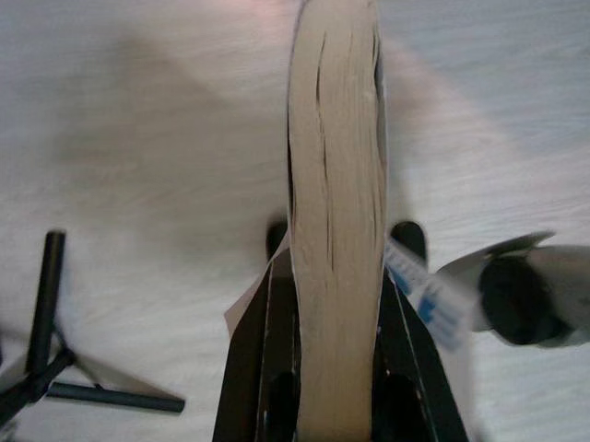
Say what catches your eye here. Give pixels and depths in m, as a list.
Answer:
- thick book (336, 185): 0.067 m

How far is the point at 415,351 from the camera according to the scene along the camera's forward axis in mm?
65

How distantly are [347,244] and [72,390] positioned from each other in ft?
2.26

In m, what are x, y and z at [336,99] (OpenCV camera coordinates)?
(0.007, -0.022, 0.069)

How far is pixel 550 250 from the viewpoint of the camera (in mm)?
334

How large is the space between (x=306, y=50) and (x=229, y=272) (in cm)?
57.7

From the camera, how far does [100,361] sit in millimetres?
600

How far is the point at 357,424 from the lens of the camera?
0.06m

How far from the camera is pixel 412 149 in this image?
2.093 feet

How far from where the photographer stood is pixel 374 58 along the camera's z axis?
0.231 ft

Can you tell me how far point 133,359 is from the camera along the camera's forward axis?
0.61 metres

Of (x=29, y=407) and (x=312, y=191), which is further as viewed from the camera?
(x=29, y=407)

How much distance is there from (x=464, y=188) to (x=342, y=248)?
2.130 feet

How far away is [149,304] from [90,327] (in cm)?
9.7

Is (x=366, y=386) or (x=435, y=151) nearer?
(x=366, y=386)

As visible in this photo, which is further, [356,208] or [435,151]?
[435,151]

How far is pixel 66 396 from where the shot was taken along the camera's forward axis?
58.6 centimetres

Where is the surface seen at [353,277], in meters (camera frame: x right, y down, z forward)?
(0.010, 0.011, 0.066)
